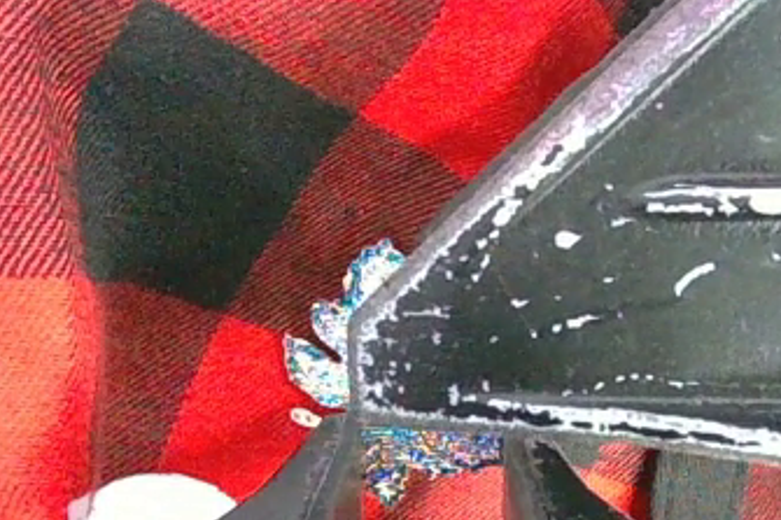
what sideways move puts the gripper in line with the tiny sparkly snowflake brooch seen at (399, 453)?

0.5 cm left

